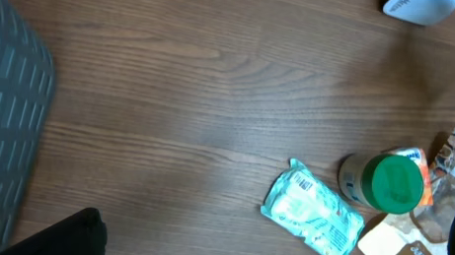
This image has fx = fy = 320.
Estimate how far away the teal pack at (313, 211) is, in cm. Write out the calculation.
Actual size: about 12.2 cm
Endpoints: (275, 183), (356, 242)
Apparent size = sqrt((356 - 275)^2 + (242 - 183)^2) = 100 px
Distance = focal length * actual size / apparent size = 320 * 12.2 / 100 = 39.0 cm
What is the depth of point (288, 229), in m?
0.393
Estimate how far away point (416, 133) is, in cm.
46.1
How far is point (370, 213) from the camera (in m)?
0.432
